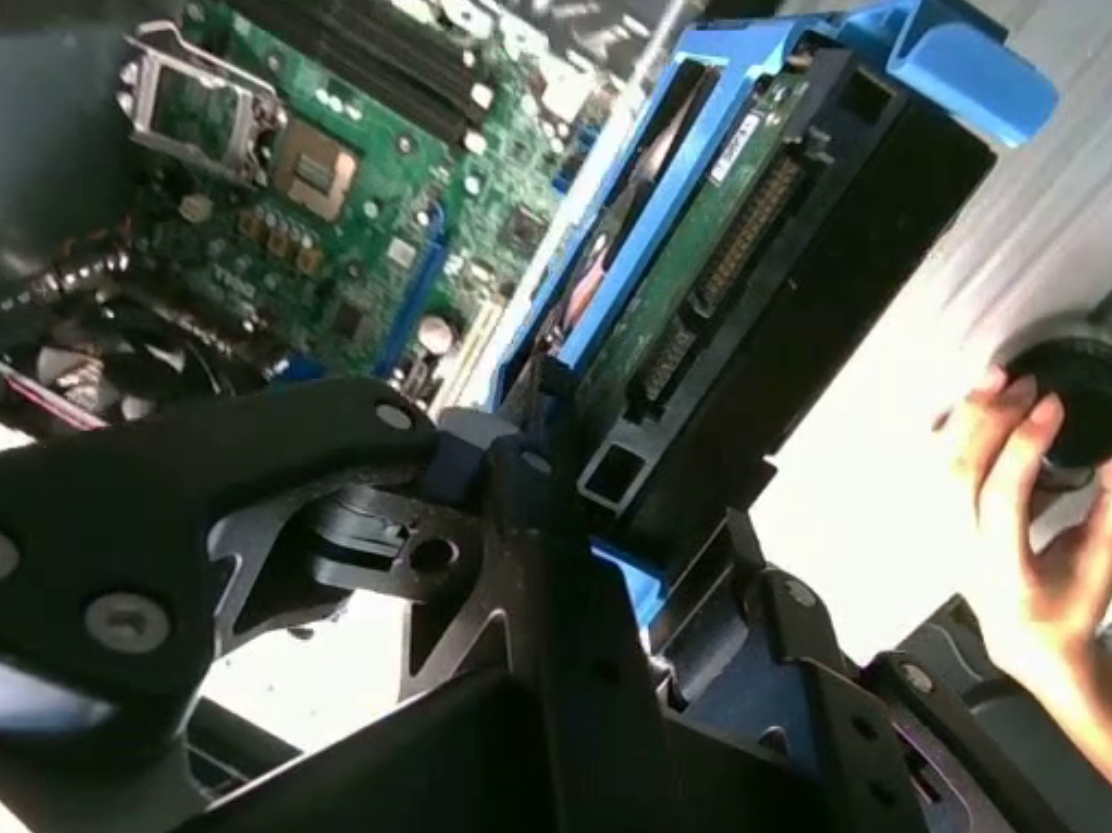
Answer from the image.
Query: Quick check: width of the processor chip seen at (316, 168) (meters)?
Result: 0.040
